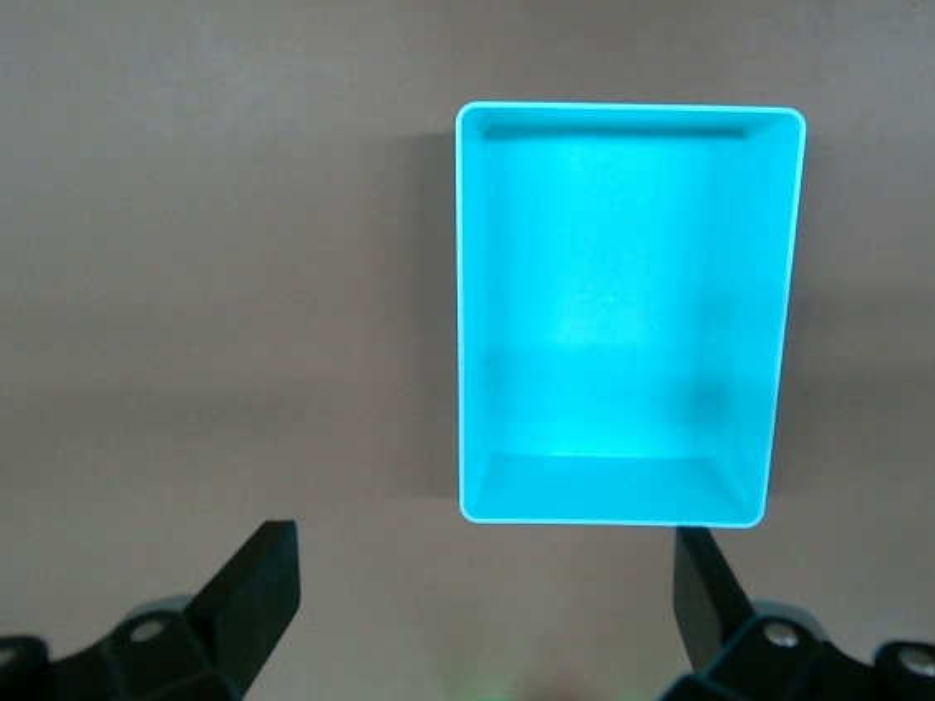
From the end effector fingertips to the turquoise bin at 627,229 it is 15.7 inches.
